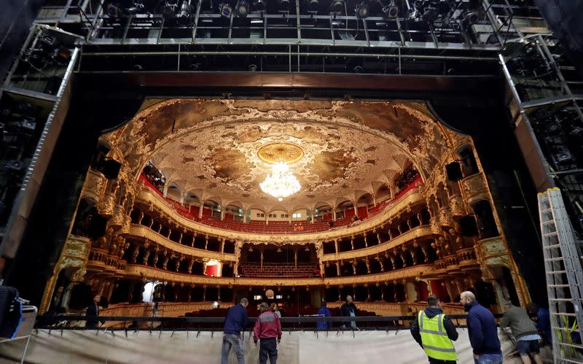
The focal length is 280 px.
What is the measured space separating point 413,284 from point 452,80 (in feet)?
46.0

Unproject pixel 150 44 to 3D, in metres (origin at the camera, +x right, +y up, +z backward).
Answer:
(-2.79, 2.72, -5.48)

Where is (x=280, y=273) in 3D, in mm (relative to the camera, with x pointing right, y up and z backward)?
(-956, -7708, -23469)

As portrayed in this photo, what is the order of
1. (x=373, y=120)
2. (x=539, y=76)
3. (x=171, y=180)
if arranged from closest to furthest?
(x=539, y=76)
(x=373, y=120)
(x=171, y=180)

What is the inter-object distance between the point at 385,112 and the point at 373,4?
171 inches

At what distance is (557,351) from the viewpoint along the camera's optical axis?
11.7 feet

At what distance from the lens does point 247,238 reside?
74.4ft

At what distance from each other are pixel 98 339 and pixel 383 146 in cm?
1304

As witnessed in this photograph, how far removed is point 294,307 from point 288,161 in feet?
26.6

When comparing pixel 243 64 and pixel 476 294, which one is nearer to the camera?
pixel 243 64

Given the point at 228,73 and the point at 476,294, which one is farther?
the point at 476,294

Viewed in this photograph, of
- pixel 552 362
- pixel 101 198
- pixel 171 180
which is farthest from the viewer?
pixel 171 180

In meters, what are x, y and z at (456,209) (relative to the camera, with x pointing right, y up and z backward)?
(5.35, -0.90, -8.98)

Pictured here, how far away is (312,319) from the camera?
12.9 ft

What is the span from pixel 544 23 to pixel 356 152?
904cm

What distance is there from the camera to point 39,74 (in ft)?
16.8

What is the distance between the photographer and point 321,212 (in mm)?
25516

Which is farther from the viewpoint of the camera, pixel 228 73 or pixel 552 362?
pixel 228 73

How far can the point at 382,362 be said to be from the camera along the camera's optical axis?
4.06 m

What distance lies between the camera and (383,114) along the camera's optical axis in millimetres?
10469

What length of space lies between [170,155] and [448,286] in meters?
14.8

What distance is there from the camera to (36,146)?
452 cm

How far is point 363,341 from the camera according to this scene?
4.14 metres
